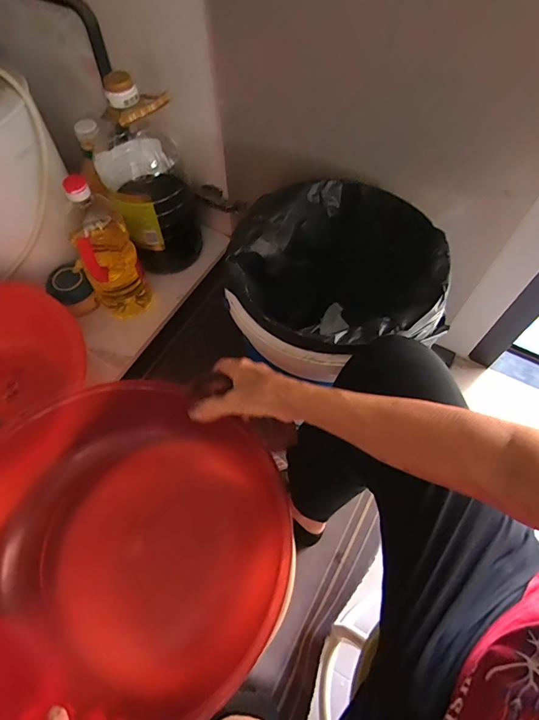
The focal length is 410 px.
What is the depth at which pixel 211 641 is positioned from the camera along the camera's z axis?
586mm

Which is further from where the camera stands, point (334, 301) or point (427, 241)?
point (334, 301)

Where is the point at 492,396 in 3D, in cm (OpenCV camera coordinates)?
(47.7, 7.9, 88.6)

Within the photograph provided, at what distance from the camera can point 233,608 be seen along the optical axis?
0.605 meters

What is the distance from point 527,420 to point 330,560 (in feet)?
1.741

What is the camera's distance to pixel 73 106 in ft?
2.617

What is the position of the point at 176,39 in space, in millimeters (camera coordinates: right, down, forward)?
(-141, -484, 625)

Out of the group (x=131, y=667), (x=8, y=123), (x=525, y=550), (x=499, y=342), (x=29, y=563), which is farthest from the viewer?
(x=499, y=342)

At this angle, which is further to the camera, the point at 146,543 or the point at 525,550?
the point at 146,543

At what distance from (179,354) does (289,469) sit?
0.428 metres

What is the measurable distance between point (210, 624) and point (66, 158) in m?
0.898

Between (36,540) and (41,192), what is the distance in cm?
55.0

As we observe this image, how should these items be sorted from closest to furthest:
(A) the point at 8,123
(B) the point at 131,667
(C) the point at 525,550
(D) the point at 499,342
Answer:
(C) the point at 525,550 → (B) the point at 131,667 → (A) the point at 8,123 → (D) the point at 499,342

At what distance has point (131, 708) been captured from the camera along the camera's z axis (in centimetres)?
53.0

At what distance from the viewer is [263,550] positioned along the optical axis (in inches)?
24.75

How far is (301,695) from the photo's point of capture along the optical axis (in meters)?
0.572

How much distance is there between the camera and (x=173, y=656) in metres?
0.572

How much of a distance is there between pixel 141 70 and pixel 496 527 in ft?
2.753

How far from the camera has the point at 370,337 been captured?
490 millimetres

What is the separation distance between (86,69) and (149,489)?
746 millimetres

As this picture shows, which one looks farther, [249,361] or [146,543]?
[146,543]

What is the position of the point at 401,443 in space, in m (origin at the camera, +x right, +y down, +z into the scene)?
(0.112, 0.071, 0.353)

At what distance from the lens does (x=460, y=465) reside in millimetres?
328
